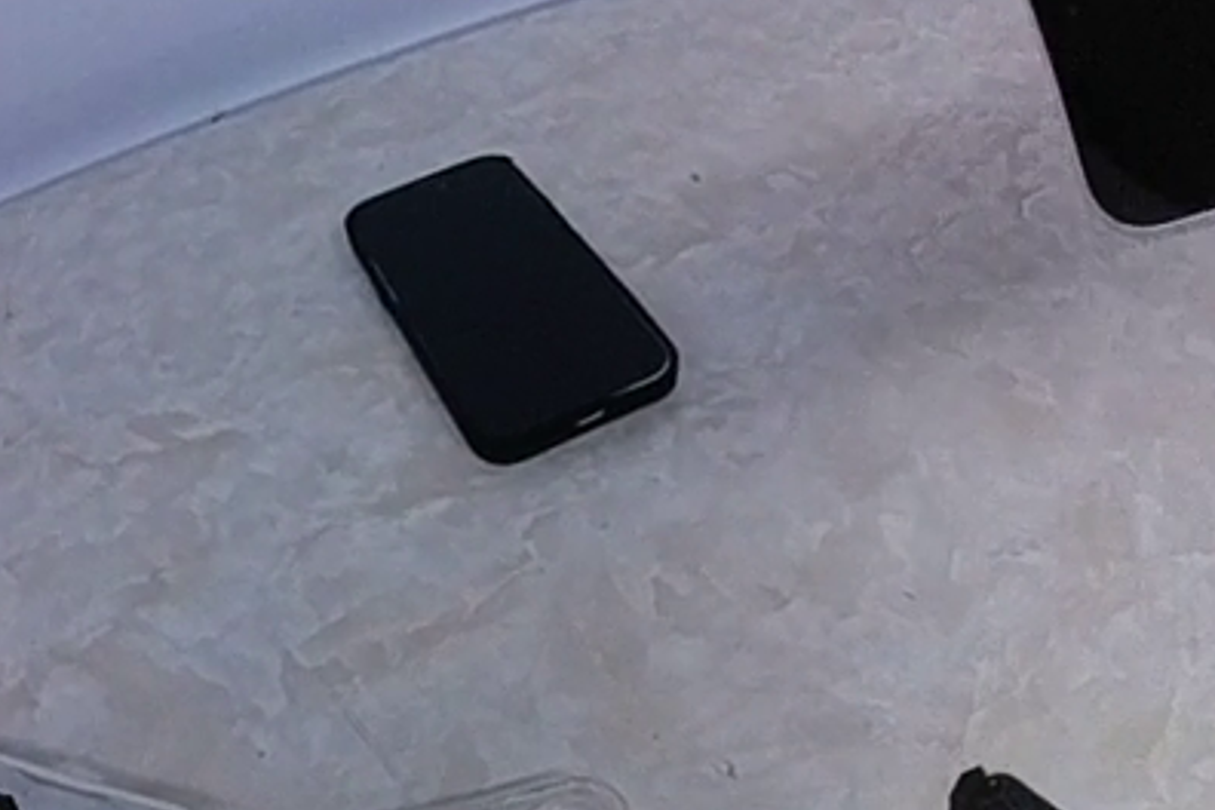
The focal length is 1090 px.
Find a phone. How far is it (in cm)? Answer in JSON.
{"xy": [535, 345], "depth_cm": 36.6}
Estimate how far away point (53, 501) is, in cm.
36.3
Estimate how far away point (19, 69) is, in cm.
52.1
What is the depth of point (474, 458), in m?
0.349
